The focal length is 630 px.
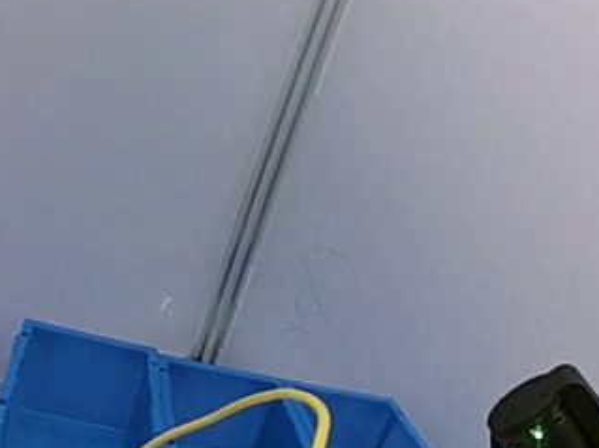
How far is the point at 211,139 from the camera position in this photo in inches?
33.29

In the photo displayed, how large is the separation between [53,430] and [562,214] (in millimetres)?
628

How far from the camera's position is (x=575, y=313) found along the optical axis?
0.68m

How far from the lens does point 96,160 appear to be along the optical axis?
717mm

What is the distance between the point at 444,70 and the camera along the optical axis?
0.80m

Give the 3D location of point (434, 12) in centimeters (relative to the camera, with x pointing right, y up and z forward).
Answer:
(18.1, 28.4, 80.6)

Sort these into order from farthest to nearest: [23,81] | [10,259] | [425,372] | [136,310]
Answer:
[136,310] > [425,372] > [10,259] > [23,81]

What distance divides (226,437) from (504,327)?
0.36 metres

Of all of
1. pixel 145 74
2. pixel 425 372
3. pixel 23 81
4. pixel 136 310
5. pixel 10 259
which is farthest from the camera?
pixel 136 310

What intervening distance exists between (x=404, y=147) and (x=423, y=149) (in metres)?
0.03

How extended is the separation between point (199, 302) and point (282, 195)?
8.07 inches

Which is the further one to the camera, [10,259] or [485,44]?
[485,44]

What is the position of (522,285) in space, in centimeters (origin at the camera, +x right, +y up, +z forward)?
(26.5, -7.3, 72.0)

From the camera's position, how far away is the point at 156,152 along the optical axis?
783mm

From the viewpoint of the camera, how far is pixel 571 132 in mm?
690

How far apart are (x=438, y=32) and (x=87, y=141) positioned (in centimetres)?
46.7

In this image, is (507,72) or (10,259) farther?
(507,72)

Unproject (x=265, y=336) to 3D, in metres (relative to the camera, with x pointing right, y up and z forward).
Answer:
(-0.051, -0.170, 0.949)

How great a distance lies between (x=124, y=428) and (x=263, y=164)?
432 millimetres

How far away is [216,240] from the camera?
0.93 m

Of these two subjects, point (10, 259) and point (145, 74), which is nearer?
point (10, 259)

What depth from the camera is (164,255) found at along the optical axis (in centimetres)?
86.0

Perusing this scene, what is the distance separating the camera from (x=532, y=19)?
72.3 centimetres
